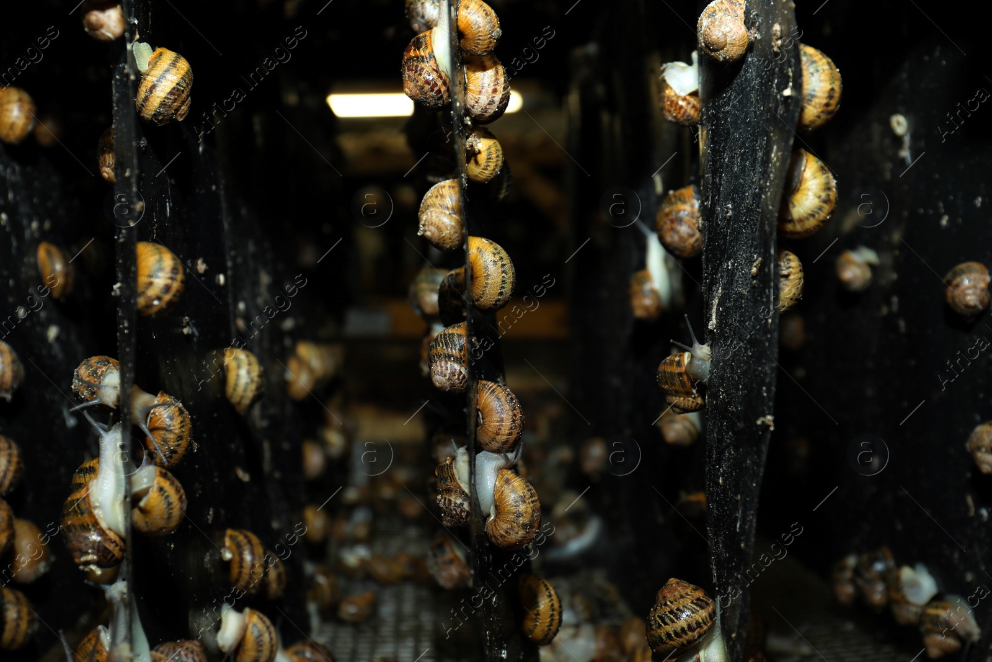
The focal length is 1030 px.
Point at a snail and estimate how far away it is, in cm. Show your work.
Location: (686, 375)
Edges: (677, 413), (687, 317)
Size in pixels = √((687 - 677)² + (413 - 317)²) = 97 px
Actual size ≈ 3.4 cm
Distance = focal length · actual size / size in pixels = 1030 · 3.4 / 97 = 36.1 cm
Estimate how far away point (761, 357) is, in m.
0.34
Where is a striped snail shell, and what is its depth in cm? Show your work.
Location: (806, 196)
Edges: (800, 238), (813, 155)
Size in pixels = √((813 - 800)² + (238 - 155)²) = 84 px
Actual size ≈ 3.0 cm
Distance = focal length · actual size / size in pixels = 1030 · 3.0 / 84 = 36.8 cm
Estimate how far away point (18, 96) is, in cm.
41.3
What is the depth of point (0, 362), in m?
0.41
